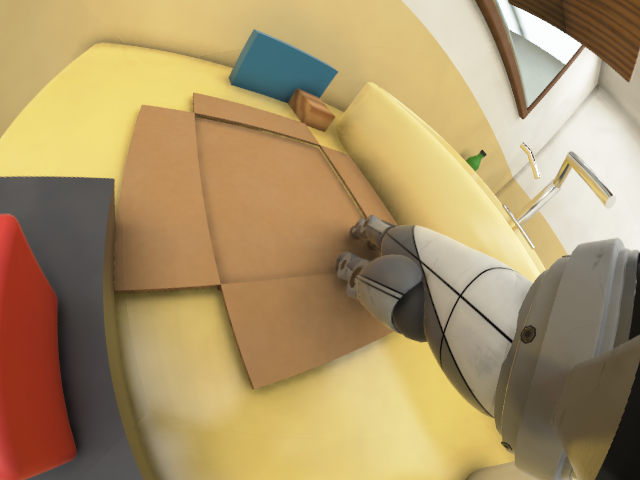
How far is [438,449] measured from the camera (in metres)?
0.14

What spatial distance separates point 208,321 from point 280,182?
0.15 m

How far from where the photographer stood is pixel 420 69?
56.6 centimetres

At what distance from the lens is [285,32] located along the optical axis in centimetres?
38.2

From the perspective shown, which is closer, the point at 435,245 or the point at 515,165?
the point at 435,245

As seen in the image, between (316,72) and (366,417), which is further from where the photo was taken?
(316,72)

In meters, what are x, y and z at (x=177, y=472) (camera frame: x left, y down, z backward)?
(0.063, 0.102, -0.063)

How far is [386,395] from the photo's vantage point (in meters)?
0.15

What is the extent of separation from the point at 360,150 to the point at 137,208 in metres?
0.33

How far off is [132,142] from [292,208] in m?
0.15

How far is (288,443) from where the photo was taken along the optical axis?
0.10 m

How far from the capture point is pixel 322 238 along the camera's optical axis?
21.8cm

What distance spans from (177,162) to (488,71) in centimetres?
102.3

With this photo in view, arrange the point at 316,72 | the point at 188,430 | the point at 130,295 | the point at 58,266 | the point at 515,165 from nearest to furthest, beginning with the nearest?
1. the point at 58,266
2. the point at 188,430
3. the point at 130,295
4. the point at 316,72
5. the point at 515,165

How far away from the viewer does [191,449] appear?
7.5 centimetres

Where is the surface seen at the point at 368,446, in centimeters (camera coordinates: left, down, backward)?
(-3.1, 13.0, -11.9)

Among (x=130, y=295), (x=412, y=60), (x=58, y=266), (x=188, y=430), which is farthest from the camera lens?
(x=412, y=60)

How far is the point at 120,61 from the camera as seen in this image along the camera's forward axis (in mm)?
218

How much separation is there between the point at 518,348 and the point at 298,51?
0.46 meters

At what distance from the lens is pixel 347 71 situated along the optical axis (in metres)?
0.52

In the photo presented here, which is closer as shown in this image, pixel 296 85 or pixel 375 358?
pixel 375 358

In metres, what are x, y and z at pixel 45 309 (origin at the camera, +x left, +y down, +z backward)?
(0.078, 0.020, -0.038)

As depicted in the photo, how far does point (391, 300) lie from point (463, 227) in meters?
0.23
